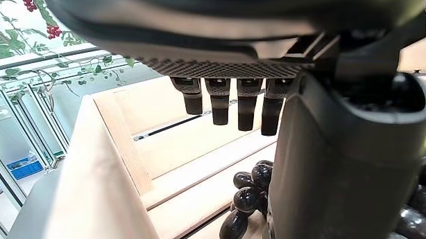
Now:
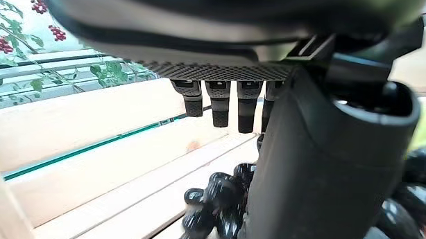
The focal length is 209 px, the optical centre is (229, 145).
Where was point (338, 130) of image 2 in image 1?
on the gripper
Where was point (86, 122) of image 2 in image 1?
hidden
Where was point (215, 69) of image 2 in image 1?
on the gripper
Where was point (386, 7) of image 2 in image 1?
on the gripper
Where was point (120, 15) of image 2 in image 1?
on the gripper
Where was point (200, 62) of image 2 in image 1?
on the gripper
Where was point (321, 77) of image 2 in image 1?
on the gripper
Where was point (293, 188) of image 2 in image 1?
on the gripper
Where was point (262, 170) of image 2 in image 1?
on the gripper
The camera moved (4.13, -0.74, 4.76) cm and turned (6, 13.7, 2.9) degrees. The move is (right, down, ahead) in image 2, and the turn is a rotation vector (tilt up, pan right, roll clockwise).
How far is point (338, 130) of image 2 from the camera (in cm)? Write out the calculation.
Same point in image 1: it moves with the camera, so can't triangulate
Depth ≈ 5.0 cm
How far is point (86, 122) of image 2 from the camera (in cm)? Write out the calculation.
Same point in image 1: hidden, so can't triangulate
Depth ≈ 25.6 cm
